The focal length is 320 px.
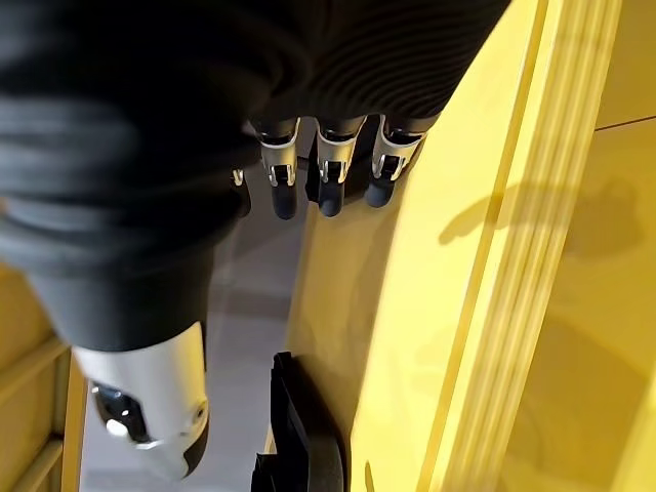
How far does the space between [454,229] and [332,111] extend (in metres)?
0.142

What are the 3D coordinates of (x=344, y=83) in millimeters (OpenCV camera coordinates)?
(8, -42, 76)

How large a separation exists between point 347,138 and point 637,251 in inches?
14.98

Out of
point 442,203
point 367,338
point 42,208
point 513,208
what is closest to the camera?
point 42,208

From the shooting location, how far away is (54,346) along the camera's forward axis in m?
0.493

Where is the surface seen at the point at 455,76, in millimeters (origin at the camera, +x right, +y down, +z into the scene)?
(36, -47, 82)

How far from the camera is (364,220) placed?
332 mm

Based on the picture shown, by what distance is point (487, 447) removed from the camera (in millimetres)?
186

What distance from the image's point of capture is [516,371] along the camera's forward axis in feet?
0.610

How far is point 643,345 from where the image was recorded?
1.050 ft

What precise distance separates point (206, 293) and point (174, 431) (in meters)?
0.036

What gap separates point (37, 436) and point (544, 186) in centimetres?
71.8

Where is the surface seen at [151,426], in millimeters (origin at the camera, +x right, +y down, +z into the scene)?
(-37, 38, 74)

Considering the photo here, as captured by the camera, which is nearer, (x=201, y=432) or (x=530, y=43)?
(x=201, y=432)

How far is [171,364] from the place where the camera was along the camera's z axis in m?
0.068

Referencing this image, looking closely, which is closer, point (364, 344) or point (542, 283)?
point (542, 283)

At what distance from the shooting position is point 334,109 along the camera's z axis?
85 millimetres

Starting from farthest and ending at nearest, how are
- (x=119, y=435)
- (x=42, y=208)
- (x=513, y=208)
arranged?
(x=513, y=208)
(x=119, y=435)
(x=42, y=208)

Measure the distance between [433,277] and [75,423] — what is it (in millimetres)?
656

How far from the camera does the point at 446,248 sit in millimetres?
204

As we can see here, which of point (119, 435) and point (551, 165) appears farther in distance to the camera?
point (551, 165)

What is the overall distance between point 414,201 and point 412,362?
0.385 feet

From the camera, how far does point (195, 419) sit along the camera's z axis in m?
0.080
